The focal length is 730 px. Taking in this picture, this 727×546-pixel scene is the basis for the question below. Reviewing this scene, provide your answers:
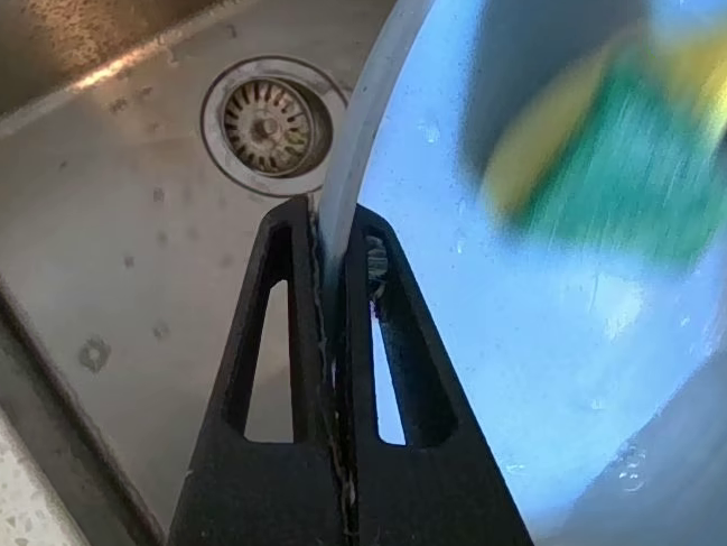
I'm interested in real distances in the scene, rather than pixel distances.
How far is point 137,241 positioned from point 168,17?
17.3 centimetres

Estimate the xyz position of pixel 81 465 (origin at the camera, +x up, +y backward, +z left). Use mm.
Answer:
(-121, -436, 176)

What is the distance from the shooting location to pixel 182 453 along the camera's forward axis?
47.7 centimetres

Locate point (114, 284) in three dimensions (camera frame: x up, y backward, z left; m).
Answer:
(-0.008, -0.483, 0.171)

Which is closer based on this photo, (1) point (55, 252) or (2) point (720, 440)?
(2) point (720, 440)

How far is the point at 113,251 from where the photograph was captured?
48.8 centimetres

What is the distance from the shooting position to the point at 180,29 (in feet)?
1.79

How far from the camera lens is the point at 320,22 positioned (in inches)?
23.12

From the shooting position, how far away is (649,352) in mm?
224

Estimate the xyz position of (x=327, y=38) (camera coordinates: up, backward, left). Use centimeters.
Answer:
(18.8, -58.5, 3.0)

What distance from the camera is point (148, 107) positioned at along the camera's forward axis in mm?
524

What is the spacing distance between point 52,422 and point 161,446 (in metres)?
0.07

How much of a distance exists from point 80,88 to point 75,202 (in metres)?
0.09

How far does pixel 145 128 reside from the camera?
0.52m

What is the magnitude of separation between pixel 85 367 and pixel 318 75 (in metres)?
0.29

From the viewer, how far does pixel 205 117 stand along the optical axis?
0.54 meters

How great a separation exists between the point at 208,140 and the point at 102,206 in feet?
0.31

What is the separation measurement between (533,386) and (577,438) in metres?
0.03

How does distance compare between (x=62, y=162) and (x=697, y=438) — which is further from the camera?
(x=62, y=162)

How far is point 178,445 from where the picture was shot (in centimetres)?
47.6
